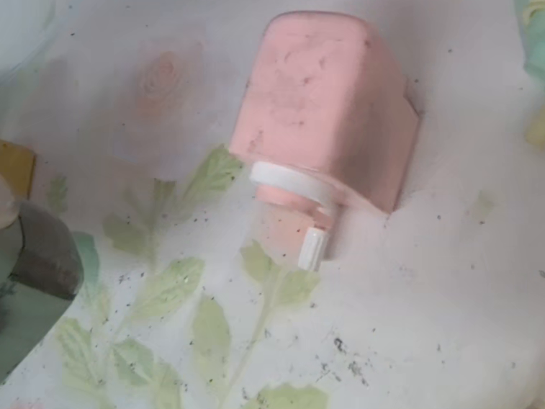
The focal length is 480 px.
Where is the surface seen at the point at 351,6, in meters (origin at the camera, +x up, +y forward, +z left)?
(0.110, 0.279, -0.048)

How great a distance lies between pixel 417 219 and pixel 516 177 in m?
0.05

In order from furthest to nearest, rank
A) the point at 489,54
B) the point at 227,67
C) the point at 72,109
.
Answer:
the point at 72,109 → the point at 227,67 → the point at 489,54

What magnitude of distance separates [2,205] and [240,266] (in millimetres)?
121

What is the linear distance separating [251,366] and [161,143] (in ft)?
0.50

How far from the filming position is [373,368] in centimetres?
23.0

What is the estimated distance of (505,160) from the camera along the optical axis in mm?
213

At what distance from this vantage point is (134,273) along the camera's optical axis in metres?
0.33

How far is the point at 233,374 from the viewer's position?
0.893 feet

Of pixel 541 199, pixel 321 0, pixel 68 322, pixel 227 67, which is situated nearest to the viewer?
pixel 541 199

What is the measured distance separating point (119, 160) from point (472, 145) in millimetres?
243

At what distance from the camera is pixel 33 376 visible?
0.36 m

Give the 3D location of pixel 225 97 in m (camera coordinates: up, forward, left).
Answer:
(0.065, 0.317, 0.028)

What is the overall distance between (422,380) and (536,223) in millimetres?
83

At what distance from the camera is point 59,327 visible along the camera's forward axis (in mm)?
353

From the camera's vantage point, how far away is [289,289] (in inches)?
10.40

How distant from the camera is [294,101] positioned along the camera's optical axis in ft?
0.62

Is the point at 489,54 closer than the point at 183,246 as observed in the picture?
Yes

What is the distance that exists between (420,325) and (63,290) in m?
0.15

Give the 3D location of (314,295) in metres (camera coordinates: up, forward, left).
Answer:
(-0.044, 0.255, -0.023)

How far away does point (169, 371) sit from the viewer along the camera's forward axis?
296 millimetres

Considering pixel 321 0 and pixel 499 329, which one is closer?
pixel 499 329

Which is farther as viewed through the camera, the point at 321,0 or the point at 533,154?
the point at 321,0
